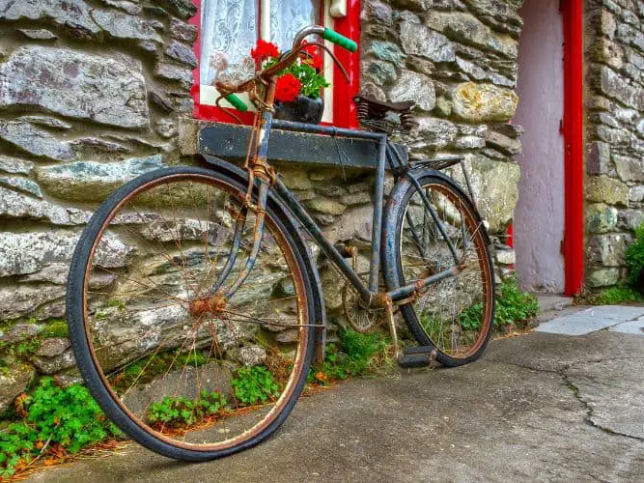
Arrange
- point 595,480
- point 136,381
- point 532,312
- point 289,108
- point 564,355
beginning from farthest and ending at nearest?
point 532,312
point 564,355
point 289,108
point 136,381
point 595,480

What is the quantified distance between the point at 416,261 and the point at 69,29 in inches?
78.9

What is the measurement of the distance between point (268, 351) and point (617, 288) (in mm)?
3874

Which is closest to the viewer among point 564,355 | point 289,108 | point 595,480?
point 595,480

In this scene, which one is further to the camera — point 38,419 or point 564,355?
point 564,355

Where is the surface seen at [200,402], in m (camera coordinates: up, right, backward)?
(-0.59, -0.45, -2.17)

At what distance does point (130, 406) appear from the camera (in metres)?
2.04

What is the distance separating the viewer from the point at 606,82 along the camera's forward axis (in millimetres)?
4916

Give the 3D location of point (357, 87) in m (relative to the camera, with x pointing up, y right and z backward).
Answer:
(0.77, 0.18, -2.97)

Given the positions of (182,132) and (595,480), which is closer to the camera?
(595,480)

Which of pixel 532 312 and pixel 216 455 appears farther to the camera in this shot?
pixel 532 312

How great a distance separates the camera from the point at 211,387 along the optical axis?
226 centimetres

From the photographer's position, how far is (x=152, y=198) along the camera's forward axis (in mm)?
2196

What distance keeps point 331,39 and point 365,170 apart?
2.80ft

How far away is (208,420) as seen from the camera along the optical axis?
7.04 feet

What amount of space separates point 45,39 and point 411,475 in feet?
5.87

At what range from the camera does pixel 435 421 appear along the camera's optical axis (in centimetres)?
214

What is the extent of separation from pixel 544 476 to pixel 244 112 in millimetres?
1819

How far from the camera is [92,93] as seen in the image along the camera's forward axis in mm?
2027

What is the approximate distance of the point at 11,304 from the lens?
1846 mm

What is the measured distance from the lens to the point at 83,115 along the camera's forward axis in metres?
2.00

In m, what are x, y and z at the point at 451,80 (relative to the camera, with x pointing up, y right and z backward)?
(0.93, 0.74, -3.40)

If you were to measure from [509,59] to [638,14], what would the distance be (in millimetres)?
2530
